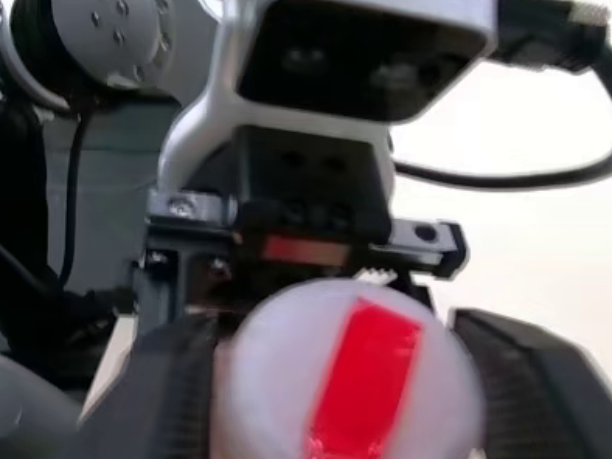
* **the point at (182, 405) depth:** 7.1 cm
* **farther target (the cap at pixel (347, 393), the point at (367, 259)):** the point at (367, 259)
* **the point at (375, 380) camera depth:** 8.0 cm
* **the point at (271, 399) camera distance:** 7.7 cm
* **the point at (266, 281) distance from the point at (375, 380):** 5.9 cm
